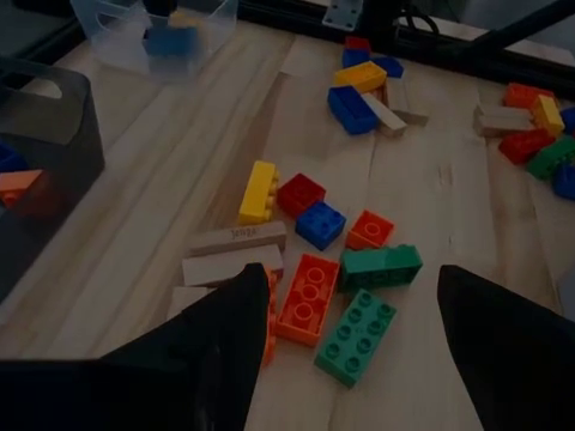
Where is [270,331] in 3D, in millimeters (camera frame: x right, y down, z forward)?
(-11, 78, 263)

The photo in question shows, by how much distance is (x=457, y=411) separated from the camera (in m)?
0.261

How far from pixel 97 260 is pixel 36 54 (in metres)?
0.296

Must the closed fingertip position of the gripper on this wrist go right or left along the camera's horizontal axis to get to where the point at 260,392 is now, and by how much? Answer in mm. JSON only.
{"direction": "left", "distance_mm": 38}

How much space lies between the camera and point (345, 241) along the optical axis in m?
0.346

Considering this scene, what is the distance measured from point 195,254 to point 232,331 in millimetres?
244

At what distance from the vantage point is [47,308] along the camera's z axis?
29.2 centimetres

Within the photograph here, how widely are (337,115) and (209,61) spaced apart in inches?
7.55

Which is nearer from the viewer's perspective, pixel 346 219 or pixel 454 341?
pixel 454 341

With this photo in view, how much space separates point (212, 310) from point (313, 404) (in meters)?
0.215

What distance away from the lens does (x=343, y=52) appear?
55.2 centimetres

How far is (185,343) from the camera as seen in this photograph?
6.5 centimetres

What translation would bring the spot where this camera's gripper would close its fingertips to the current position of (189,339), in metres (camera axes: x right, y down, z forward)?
(-0.036, 0.000, -0.042)

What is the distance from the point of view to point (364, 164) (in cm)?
41.9

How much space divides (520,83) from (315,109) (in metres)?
0.338

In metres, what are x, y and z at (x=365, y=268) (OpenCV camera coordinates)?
(0.061, 0.041, 0.294)

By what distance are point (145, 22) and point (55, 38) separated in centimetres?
12.9

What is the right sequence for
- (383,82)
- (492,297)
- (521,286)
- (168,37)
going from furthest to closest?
1. (383,82)
2. (168,37)
3. (521,286)
4. (492,297)

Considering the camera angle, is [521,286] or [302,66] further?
[302,66]

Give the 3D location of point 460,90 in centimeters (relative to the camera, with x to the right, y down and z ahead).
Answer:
(25.0, -18.1, 53.9)

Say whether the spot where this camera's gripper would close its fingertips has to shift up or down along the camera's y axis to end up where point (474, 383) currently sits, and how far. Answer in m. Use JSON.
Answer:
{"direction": "down", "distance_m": 0.018}

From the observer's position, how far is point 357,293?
0.962ft

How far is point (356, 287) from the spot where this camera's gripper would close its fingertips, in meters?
0.209

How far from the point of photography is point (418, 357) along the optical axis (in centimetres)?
28.5

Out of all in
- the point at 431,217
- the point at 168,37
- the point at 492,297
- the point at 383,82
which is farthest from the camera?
the point at 383,82

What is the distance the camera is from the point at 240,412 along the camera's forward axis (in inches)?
3.21
